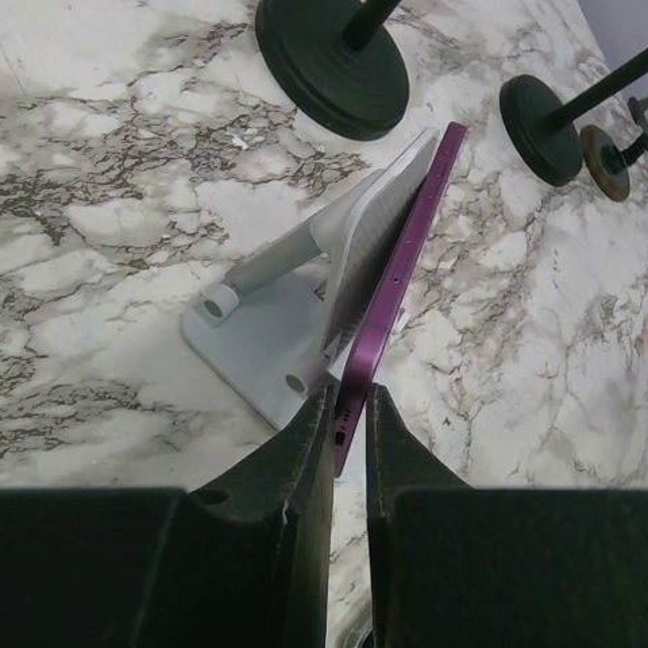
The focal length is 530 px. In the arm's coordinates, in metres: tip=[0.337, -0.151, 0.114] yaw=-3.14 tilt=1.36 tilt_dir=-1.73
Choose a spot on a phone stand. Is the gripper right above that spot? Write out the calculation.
Phone stand: pixel (262, 330)
Going straight down, the gripper lands at: (214, 456)
Error right in the image ≈ 0.012 m
Error up in the image ≈ 0.058 m
Image right, in the arm's axes = (cos(yaw), sin(yaw)) = (cos(-3.14), sin(-3.14)) = (-1.000, -0.002)
Image up, in the arm's axes = (-sin(yaw), cos(yaw)) = (0.002, -1.000)
Move = error right * image right + error up * image up = 0.012 * (-1.000, -0.002) + 0.058 * (0.002, -1.000) = (-0.012, -0.058) m
Target = tip + move = (0.337, -0.151) + (-0.012, -0.058) = (0.325, -0.209) m
Length of the move = sqrt((-0.012)^2 + (-0.058)^2) = 0.059 m
Lined up (within 0.02 m)? 0.059 >= 0.02, so no
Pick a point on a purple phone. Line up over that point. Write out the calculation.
Purple phone: pixel (382, 311)
Going straight down, the gripper lands at: (214, 456)
Error right in the image ≈ 0.000 m
Error up in the image ≈ 0.021 m
Image right, in the arm's axes = (cos(yaw), sin(yaw)) = (cos(-3.14), sin(-3.14)) = (-1.000, -0.002)
Image up, in the arm's axes = (-sin(yaw), cos(yaw)) = (0.002, -1.000)
Move = error right * image right + error up * image up = 0.000 * (-1.000, -0.002) + 0.021 * (0.002, -1.000) = (0.000, -0.021) m
Target = tip + move = (0.337, -0.151) + (0.000, -0.021) = (0.337, -0.172) m
Length of the move = sqrt(0.000^2 + (-0.021)^2) = 0.021 m
Lined up before the move (within 0.02 m)? 0.021 >= 0.02, so no
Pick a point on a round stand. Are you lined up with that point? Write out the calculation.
Round stand: pixel (551, 151)
Going straight down, the gripper lands at: (214, 456)
Error right in the image ≈ 0.271 m
Error up in the image ≈ 0.309 m
Image right, in the arm's axes = (cos(yaw), sin(yaw)) = (cos(-3.14), sin(-3.14)) = (-1.000, -0.002)
Image up, in the arm's axes = (-sin(yaw), cos(yaw)) = (0.002, -1.000)
Move = error right * image right + error up * image up = 0.271 * (-1.000, -0.002) + 0.309 * (0.002, -1.000) = (-0.270, -0.310) m
Target = tip + move = (0.337, -0.151) + (-0.270, -0.310) = (0.067, -0.461) m
Length of the move = sqrt((-0.270)^2 + (-0.310)^2) = 0.411 m
Lined up (within 0.02 m)? 0.411 >= 0.02, so no
